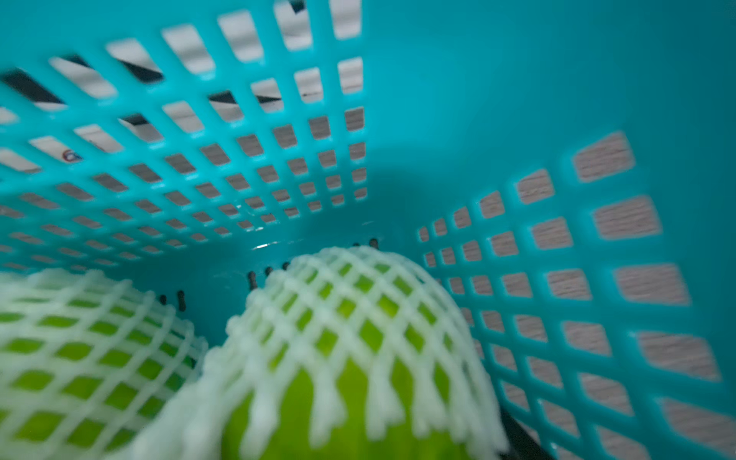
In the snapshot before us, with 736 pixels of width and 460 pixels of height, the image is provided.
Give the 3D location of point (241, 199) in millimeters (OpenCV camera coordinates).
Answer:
(-46, -12, 104)

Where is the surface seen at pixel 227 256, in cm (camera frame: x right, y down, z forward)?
(-6.9, 1.2, 13.8)

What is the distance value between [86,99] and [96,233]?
6.3 centimetres

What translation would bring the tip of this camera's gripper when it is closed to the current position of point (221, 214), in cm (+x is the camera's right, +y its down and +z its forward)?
(-5.8, -5.8, 1.6)

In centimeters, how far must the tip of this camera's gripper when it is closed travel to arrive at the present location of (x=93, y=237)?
11.6

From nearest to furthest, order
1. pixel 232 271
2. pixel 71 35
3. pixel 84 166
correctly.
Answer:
pixel 71 35 < pixel 84 166 < pixel 232 271

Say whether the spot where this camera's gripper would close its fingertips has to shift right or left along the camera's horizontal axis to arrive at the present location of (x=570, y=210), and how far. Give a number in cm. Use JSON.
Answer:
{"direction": "right", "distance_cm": 5.4}

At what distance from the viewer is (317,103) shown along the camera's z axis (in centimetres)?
7.2

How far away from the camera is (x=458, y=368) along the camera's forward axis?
64mm

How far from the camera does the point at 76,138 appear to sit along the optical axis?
69 millimetres

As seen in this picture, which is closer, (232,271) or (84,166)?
(84,166)

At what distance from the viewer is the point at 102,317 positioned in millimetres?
93

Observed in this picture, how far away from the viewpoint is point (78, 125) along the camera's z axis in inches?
2.56

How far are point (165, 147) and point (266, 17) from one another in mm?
47

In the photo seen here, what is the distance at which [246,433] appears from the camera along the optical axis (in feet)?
0.177

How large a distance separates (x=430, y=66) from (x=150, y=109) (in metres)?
0.072

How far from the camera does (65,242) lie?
0.102m

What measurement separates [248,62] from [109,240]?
98 mm

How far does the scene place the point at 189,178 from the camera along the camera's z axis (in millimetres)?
89

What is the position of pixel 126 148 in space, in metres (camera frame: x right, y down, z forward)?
(-0.065, -0.022, 0.074)

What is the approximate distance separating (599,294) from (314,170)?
0.090m

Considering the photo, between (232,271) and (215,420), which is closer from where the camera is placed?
(215,420)

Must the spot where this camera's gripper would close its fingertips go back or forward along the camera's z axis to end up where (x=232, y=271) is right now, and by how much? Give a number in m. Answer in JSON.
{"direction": "forward", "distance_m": 0.046}

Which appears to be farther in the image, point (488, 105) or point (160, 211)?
point (160, 211)

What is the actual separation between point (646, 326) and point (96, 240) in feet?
0.594

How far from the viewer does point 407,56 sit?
0.062 meters

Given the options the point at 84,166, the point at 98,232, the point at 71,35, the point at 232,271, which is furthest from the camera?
the point at 232,271
